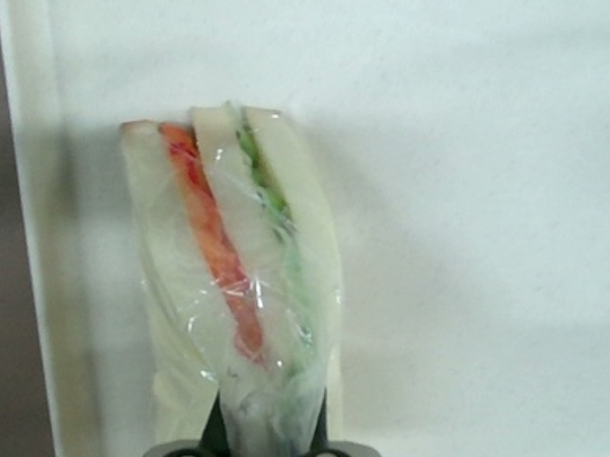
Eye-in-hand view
Depth of the surface at (527, 65) from the viewer? approx. 0.185m
What's the camera depth reading for the tray floor at (569, 71)? approx. 0.185m
farther from camera: the surface at (101, 168) or the surface at (211, 230)? the surface at (101, 168)
If I'm looking through this camera, how far away is the surface at (453, 327)? approx. 0.204m
What depth would a depth sensor at the camera report for the sandwich at (230, 258)? approx. 0.149m
